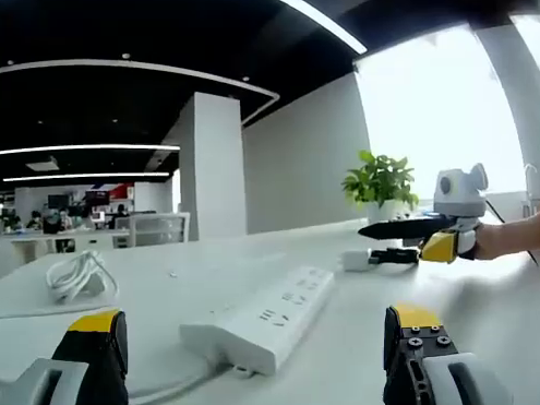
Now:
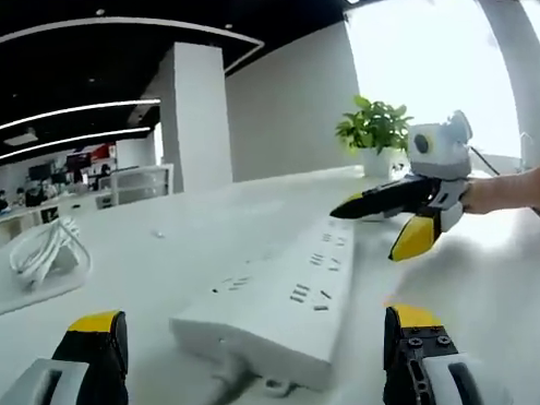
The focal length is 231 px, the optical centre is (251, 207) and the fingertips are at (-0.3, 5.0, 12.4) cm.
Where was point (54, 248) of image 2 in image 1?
[85, 274]
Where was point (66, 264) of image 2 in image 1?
[94, 289]
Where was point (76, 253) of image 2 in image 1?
[105, 281]
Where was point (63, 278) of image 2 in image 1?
[92, 299]
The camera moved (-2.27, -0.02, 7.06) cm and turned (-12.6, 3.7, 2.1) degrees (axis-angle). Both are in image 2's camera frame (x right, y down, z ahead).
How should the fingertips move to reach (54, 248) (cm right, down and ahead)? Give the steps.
Match in image 1: (85, 274)
Lens distortion: too large to triangulate
Depth ~ 21.0 cm
Right of the camera ~ -25.0 cm
Down from the camera ~ 5.2 cm
Offset = (right, down, depth) - fingertips = (-25.0, 5.2, 21.0) - (-0.3, 5.0, 12.4) = (-24.7, 0.2, 8.6) cm
Between the fingers? no
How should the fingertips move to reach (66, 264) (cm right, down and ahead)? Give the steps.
Match in image 1: (94, 289)
Lens distortion: too large to triangulate
Depth ~ 21.5 cm
Right of the camera ~ -23.3 cm
Down from the camera ~ 7.2 cm
Offset = (right, down, depth) - fingertips = (-23.3, 7.2, 21.5) - (-0.3, 5.0, 12.4) = (-23.0, 2.2, 9.1) cm
Between the fingers? no
